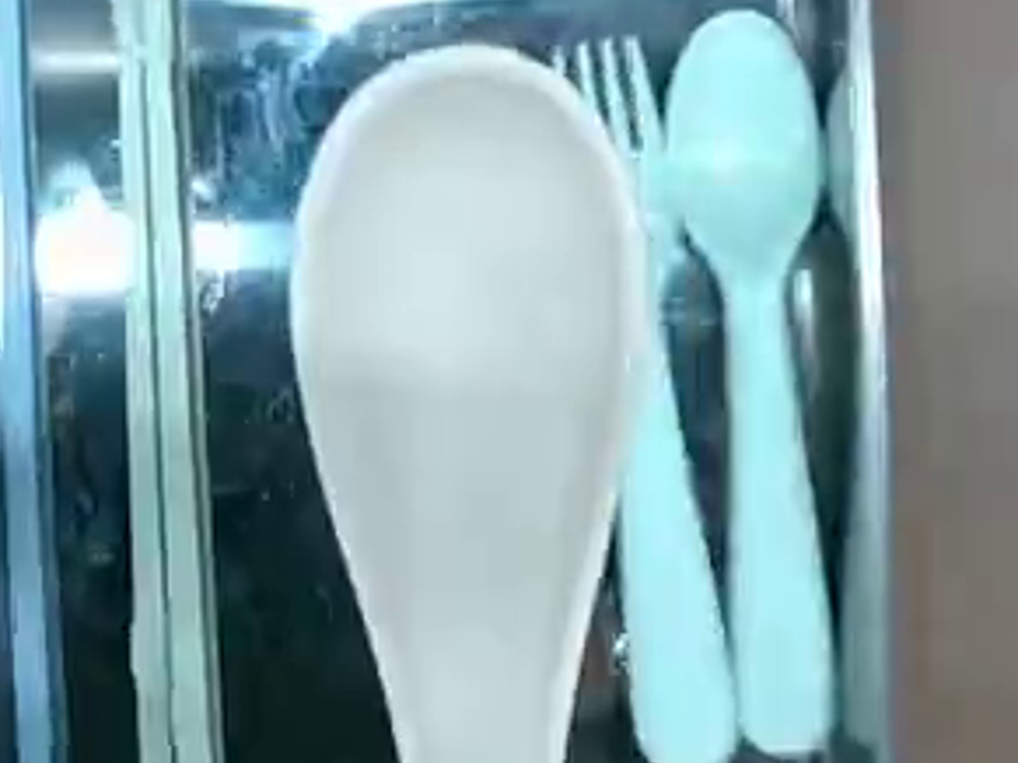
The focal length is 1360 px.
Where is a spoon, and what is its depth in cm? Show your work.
Location: (739, 96)
Endpoints: (742, 11), (757, 746)
Size in pixels = sqrt((757 - 742)^2 + (746 - 11)^2) = 735 px
Physical size: about 15.5 cm
Depth = focal length * physical size / size in pixels = 1360 * 15.5 / 735 = 28.7 cm
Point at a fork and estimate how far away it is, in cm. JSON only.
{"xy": [669, 600], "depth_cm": 28.9}
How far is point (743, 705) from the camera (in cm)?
29.1
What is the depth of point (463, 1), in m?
0.290
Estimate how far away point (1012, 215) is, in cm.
29.2
